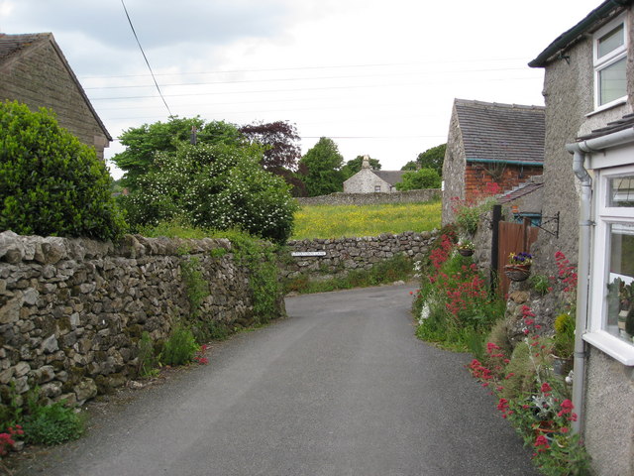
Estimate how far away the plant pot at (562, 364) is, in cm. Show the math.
Edges: (562, 357), (562, 376)
Physical size ~ 19.7 cm
Apparent size = 376 - 357 = 19 px
Focal length ~ 550 px
Depth = focal length * physical size / apparent size = 550 * 19.7 / 19 = 570.3 cm
